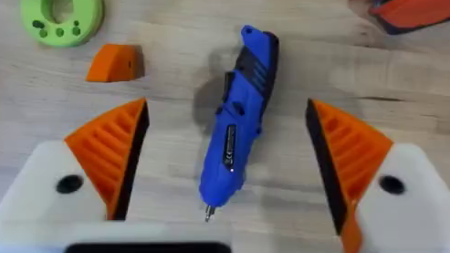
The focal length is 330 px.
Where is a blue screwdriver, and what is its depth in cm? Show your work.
Location: (250, 80)
Opposite edges: (216, 207), (261, 31)
Span in the image = sqrt((261 - 216)^2 + (207 - 31)^2) = 182 px
Actual span: about 19.7 cm
Distance from the camera = focal length * actual span / span in the image = 330 * 19.7 / 182 = 35.7 cm
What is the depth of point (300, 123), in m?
0.40
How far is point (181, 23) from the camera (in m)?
0.39
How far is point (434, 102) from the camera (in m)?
0.39
